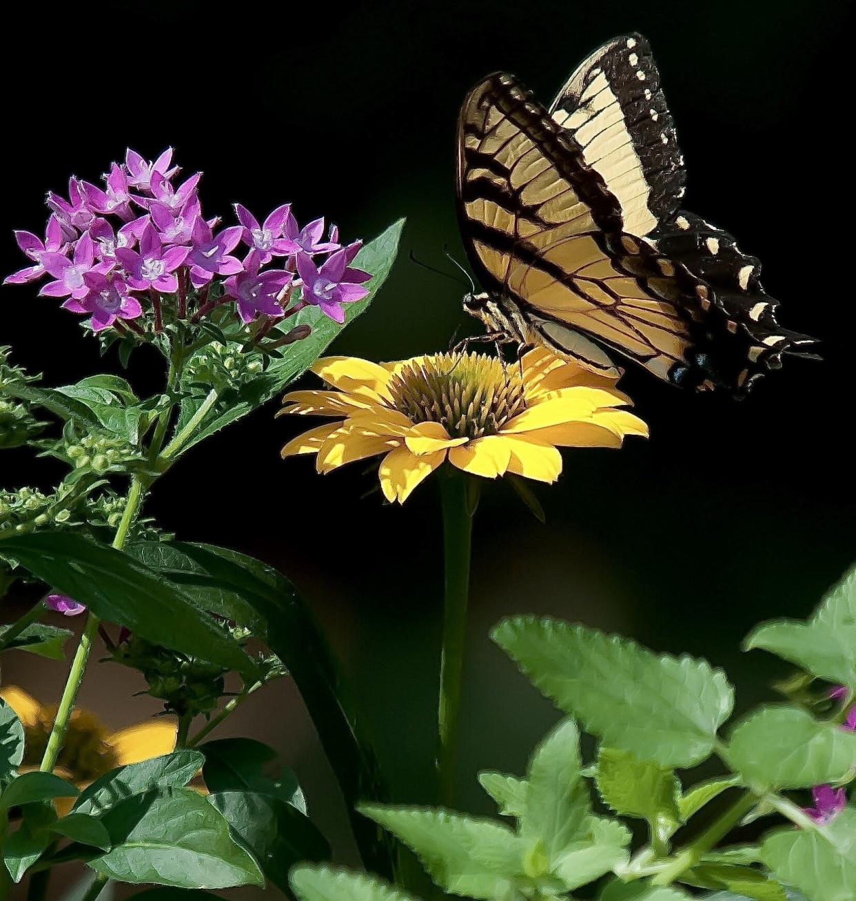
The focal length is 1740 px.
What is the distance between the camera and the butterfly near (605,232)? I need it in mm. Maybe 399 millimeters.
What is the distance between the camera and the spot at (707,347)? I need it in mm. Maybe 413 millimeters.
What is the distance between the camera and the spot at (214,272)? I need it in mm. Maybe 277 millimeters.
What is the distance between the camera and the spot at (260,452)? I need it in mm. Maybe 554 millimeters.
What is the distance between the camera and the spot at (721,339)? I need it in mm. Maybe 408 millimeters.
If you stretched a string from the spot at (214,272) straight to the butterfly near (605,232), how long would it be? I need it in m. That's roughly 0.144 meters.
